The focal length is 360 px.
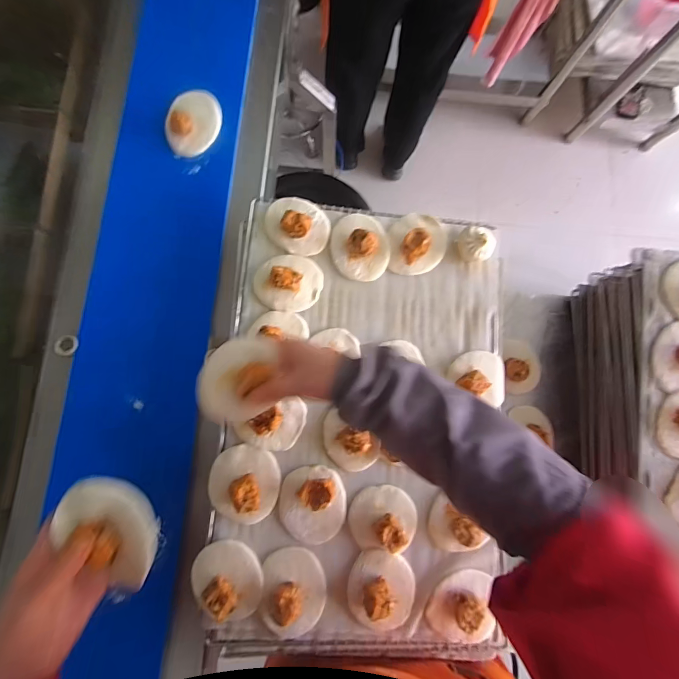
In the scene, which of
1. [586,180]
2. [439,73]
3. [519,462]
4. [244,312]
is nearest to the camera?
[519,462]

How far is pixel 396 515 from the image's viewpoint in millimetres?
500

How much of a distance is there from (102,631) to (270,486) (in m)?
0.576

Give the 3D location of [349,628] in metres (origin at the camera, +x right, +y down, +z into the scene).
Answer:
(0.013, 0.379, 0.478)

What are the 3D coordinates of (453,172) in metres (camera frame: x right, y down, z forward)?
(0.530, -0.773, 1.691)

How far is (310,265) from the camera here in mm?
553

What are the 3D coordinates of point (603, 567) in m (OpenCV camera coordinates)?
(0.186, 0.161, 0.257)

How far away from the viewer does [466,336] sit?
21.80 inches

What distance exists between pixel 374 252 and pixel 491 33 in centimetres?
112.9

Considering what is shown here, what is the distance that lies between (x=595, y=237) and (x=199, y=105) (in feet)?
5.476

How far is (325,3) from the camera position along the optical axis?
898 mm

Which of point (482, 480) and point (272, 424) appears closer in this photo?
point (482, 480)

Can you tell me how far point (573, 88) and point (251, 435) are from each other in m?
1.995

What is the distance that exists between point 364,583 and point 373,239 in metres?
0.472

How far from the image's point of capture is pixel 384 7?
0.866 meters

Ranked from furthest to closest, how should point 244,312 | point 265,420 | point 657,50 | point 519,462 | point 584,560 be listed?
point 657,50, point 244,312, point 265,420, point 519,462, point 584,560

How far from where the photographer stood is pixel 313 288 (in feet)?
1.788

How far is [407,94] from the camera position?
3.772 feet

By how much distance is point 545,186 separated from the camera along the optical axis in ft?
5.351

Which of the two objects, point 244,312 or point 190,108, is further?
point 190,108

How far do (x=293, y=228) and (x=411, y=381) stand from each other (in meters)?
0.309

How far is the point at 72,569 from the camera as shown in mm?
302

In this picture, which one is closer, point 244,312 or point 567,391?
point 244,312
